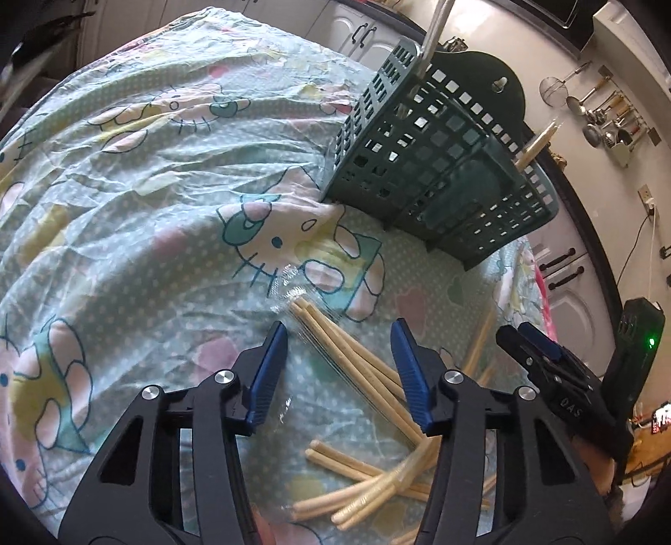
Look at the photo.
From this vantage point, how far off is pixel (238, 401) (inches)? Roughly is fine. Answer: Approx. 3 in
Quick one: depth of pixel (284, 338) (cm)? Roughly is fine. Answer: Approx. 11 cm
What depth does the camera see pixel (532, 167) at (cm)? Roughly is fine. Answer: Approx. 18 cm
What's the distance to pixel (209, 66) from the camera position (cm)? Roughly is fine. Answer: Approx. 18 cm
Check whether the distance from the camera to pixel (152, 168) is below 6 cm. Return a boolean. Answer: False
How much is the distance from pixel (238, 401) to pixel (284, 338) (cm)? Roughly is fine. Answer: Approx. 5 cm
